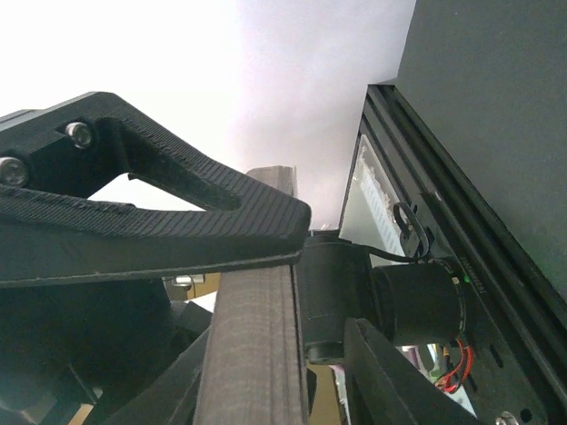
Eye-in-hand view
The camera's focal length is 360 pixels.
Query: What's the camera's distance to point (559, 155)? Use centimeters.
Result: 19.4
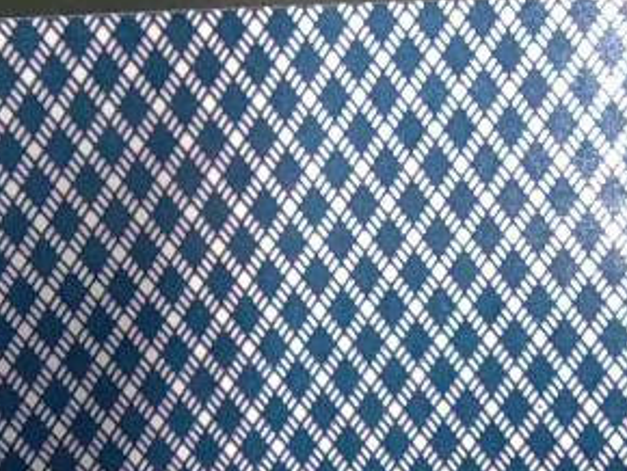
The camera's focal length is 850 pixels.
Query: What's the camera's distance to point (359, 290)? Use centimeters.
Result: 7.7
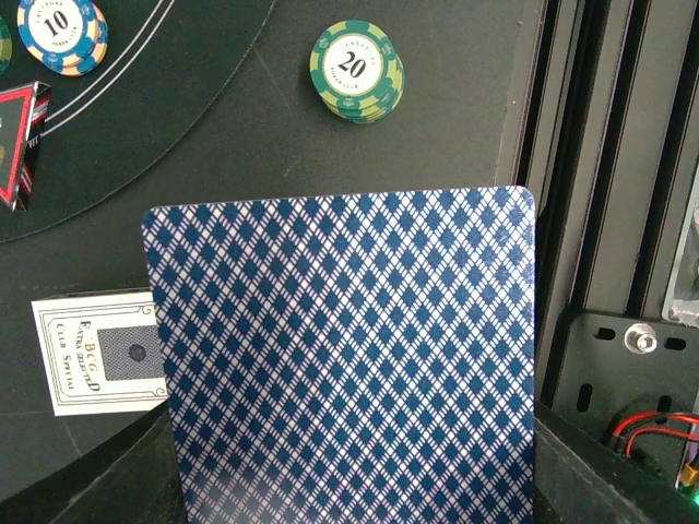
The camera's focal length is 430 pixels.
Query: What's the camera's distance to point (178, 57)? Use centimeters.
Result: 21.9
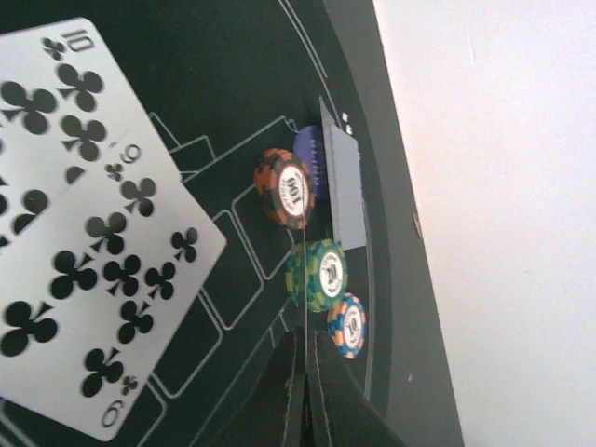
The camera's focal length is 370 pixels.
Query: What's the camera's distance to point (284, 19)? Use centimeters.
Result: 22.0
